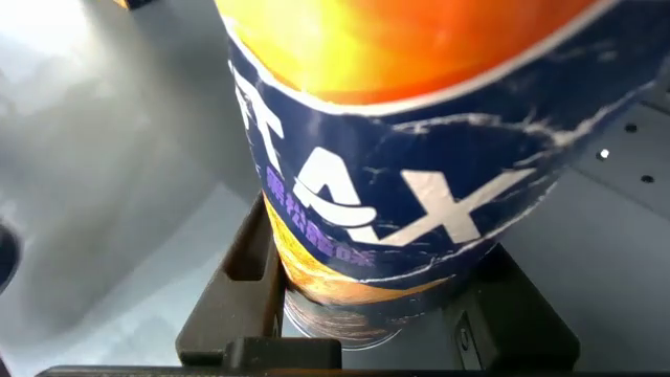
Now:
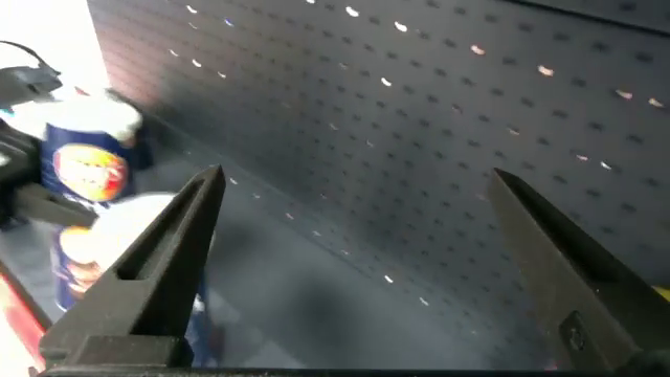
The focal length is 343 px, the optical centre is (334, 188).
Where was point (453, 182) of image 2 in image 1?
out of view
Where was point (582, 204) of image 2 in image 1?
out of view
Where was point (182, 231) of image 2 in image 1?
on the gripper
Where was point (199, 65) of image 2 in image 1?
out of view
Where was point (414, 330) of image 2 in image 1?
out of view
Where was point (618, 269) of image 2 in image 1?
on the gripper
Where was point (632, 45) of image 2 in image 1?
out of view
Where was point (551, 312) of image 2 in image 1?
on the gripper
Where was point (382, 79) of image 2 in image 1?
out of view
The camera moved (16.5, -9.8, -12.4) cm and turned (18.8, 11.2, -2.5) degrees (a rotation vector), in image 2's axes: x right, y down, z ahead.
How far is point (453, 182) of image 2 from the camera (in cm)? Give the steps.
Same point in image 1: out of view, so can't triangulate
Depth ~ 33.3 cm
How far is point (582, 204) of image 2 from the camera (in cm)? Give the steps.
Same point in image 1: out of view, so can't triangulate
Depth ~ 27.0 cm
